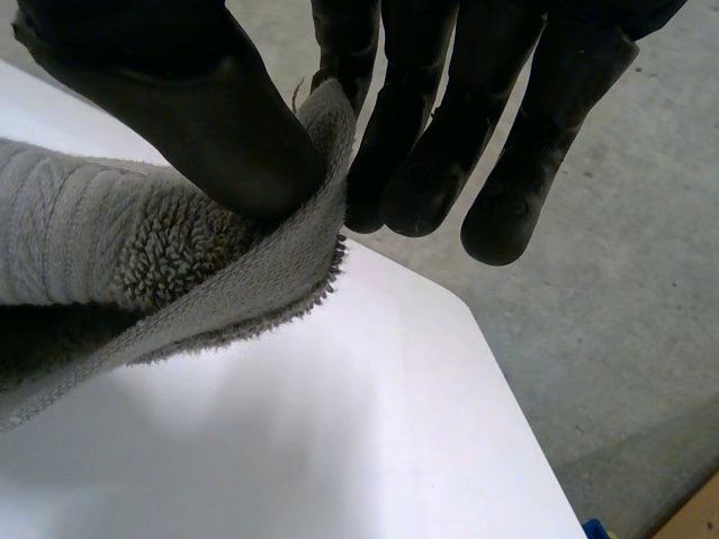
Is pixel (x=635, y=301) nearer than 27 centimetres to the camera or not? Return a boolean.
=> false
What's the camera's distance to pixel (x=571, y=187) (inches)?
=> Roughly 24.7 inches.
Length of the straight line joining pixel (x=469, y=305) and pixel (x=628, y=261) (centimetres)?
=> Around 24.2 centimetres, point to point.
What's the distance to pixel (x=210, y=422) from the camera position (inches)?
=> Its depth is about 9.3 inches.
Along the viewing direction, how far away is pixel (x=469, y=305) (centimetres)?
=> 69.0 centimetres or so.
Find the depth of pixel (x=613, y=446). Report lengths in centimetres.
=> The camera is 76.2 centimetres from pixel (x=613, y=446).
